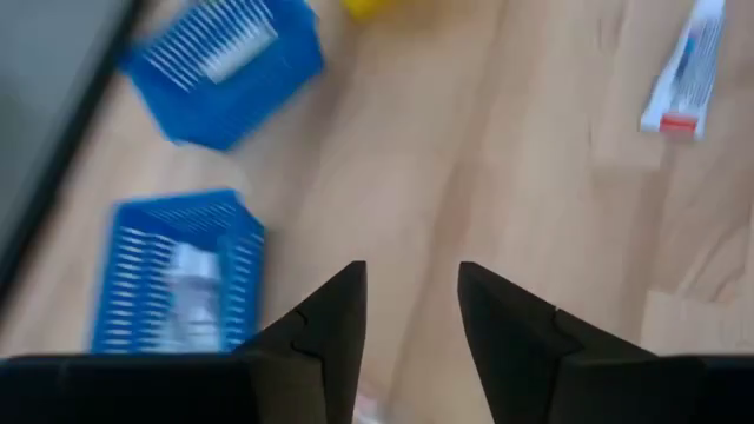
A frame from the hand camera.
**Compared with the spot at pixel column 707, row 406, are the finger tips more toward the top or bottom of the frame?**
top

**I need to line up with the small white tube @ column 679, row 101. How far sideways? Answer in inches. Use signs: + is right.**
8

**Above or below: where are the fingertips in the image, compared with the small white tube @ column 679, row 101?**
below

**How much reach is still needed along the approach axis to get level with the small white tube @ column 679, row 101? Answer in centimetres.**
17

